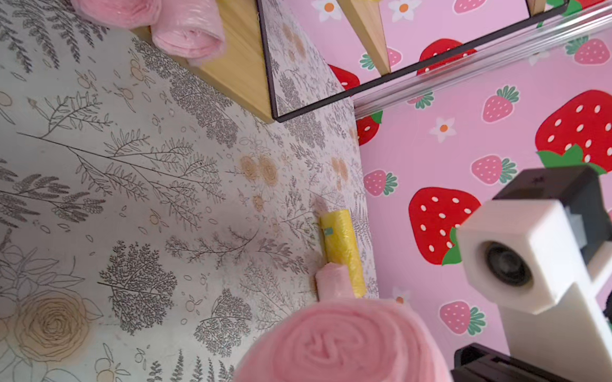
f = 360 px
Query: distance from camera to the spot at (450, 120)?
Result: 31.9 in
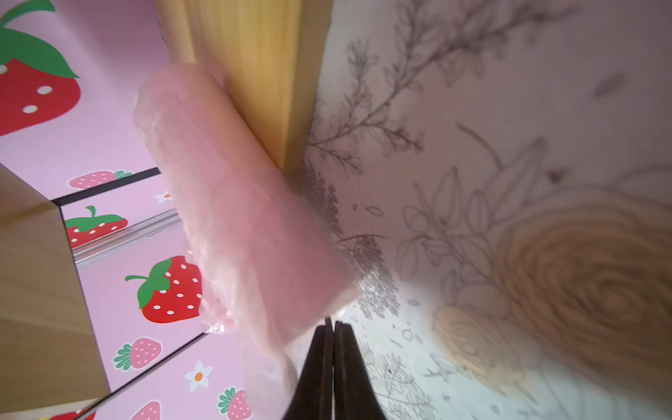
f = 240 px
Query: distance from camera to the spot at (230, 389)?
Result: 25.3 in
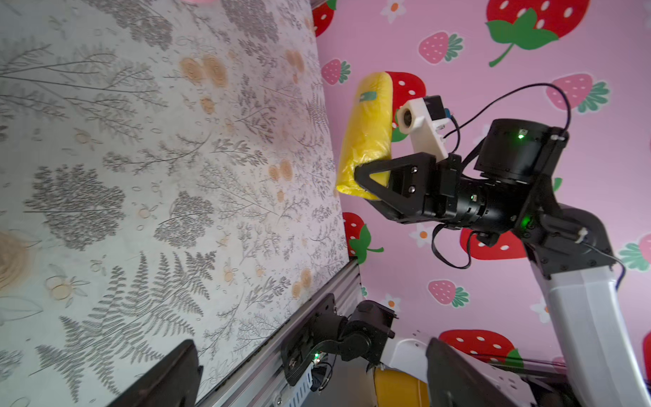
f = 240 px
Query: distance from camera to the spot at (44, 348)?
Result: 6.1 in
